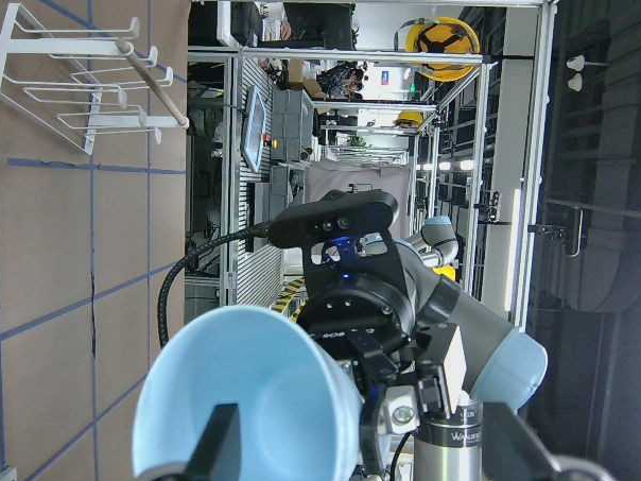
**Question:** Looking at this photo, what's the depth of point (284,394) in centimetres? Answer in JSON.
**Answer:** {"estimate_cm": 23.7}

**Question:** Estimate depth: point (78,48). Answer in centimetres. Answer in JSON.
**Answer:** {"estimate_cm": 62.9}

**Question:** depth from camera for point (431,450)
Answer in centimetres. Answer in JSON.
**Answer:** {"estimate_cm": 30.0}

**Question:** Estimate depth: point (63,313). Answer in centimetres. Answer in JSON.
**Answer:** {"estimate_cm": 81.4}

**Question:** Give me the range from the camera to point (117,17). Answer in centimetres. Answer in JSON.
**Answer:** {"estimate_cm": 92.7}

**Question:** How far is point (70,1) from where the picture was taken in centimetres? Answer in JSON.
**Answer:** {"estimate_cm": 78.3}

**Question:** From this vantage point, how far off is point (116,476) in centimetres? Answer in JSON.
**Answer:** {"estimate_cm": 102.8}

